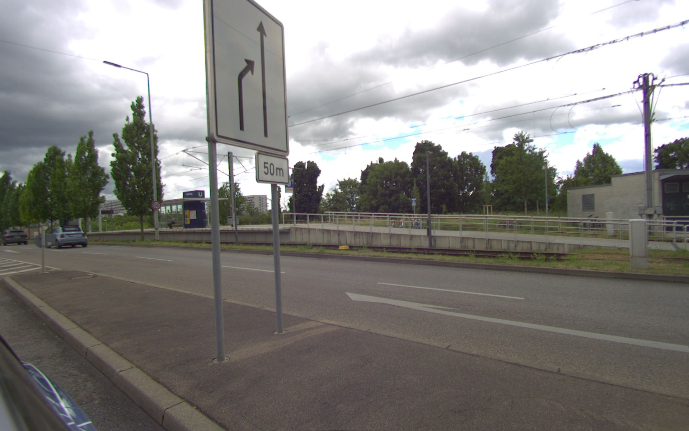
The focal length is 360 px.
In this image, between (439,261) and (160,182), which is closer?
(439,261)

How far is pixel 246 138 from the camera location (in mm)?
3722

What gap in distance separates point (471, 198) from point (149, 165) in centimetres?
3634

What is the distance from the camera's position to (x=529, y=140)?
30.3m

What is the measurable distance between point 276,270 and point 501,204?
114 feet

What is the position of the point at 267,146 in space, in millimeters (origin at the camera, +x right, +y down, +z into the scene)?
(-810, -743, 4034)

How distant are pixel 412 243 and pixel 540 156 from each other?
17.9 metres

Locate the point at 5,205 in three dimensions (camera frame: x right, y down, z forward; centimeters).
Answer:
(-4941, -131, 5299)

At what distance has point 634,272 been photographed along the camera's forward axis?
26.1ft

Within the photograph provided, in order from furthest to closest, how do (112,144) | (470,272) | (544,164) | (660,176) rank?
(544,164), (112,144), (660,176), (470,272)

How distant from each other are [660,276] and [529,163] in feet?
80.4

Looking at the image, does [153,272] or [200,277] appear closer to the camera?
[200,277]

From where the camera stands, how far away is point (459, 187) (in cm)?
4526

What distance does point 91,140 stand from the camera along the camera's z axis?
109 feet

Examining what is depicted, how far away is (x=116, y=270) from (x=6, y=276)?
2.82 meters

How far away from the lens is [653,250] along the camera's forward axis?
27.9ft

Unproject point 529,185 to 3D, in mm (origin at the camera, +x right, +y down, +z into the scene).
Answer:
(15753, -2307, 29619)

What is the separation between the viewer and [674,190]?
22.4 metres

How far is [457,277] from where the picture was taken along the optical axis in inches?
339

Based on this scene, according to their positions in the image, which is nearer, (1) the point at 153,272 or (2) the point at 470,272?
(2) the point at 470,272

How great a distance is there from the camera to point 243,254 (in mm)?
15720

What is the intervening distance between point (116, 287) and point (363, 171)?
45.2 meters

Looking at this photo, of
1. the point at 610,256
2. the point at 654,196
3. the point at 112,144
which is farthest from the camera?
the point at 112,144
